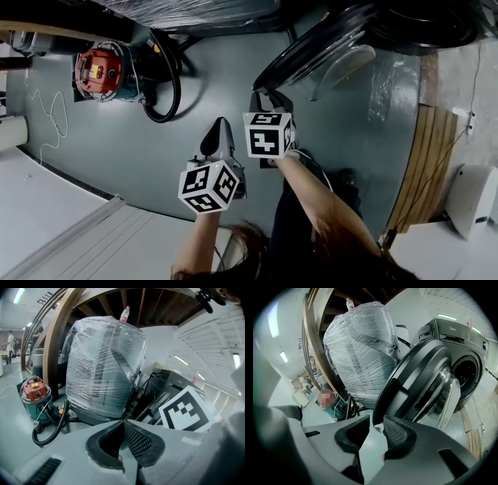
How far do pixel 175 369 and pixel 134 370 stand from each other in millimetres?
5895

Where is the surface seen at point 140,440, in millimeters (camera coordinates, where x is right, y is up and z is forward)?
(22, -67, 66)

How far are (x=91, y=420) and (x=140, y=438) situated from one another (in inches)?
28.65

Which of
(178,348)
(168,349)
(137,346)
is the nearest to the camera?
(137,346)

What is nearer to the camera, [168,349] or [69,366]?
[69,366]

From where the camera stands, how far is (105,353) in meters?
0.42

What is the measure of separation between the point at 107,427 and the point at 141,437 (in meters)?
0.05

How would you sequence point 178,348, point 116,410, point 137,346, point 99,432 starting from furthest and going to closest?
point 178,348 → point 116,410 → point 137,346 → point 99,432

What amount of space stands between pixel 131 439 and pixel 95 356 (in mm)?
494

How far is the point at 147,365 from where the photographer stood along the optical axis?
5.767ft

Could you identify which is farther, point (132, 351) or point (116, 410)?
point (116, 410)

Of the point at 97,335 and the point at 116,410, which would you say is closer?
the point at 97,335

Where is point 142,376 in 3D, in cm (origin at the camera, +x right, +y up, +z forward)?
(47.5, 23.2, 150.1)

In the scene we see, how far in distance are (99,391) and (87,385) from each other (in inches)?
4.15

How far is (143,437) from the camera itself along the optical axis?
6.3 cm

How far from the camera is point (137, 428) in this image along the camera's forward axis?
0.08m

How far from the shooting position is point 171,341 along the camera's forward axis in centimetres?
149.0

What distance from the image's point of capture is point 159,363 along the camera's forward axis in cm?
174.3

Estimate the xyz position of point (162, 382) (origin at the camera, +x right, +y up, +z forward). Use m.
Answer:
(0.387, 0.041, 0.575)

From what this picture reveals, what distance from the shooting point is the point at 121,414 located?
2.089 ft

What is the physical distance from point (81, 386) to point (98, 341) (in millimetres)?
372

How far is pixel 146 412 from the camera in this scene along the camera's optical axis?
0.743 feet

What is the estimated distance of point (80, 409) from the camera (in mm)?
579
